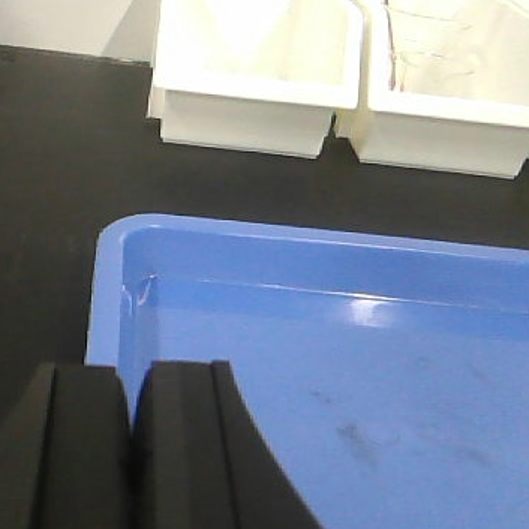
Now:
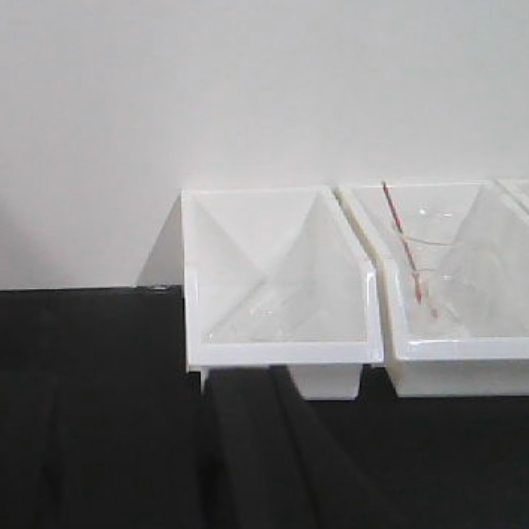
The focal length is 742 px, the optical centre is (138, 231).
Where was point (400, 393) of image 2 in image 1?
[363, 158]
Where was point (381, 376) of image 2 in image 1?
[345, 147]
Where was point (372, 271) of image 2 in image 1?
[359, 17]
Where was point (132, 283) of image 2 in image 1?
[98, 52]
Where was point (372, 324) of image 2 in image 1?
[350, 67]
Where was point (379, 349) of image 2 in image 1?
[353, 95]
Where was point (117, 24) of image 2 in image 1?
out of view
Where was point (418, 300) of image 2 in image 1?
[391, 91]
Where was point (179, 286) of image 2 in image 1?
[146, 60]
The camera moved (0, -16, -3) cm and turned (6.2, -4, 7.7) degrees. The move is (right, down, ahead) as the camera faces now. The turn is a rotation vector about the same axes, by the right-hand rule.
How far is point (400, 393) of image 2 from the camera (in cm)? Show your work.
In image 1: (363, 158)
Lens distortion: small
Without the rotation = (363, 158) rotated by (-6.2, 4, -7.7) degrees = (412, 204)
Disparity in y = 204 - 393 = -189 px
Pixels from centre = 204 - 231 = -27 px
Depth = (focal length · move down - pixels from centre · move ahead) / disparity = (742 · (-16) - (-27) · (-3)) / (-189) = (-11872 - 81) / (-189) = -11953 / (-189) = 63.2 cm
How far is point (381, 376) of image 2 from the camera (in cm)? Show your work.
In image 1: (345, 147)
Lens distortion: small
Without the rotation = (345, 147) rotated by (-6.2, 4, -7.7) degrees = (392, 196)
Disparity in y = 196 - 376 = -180 px
Pixels from centre = 196 - 231 = -35 px
Depth = (focal length · move down - pixels from centre · move ahead) / disparity = (742 · (-16) - (-35) · (-3)) / (-180) = (-11872 - 105) / (-180) = -11977 / (-180) = 66.5 cm
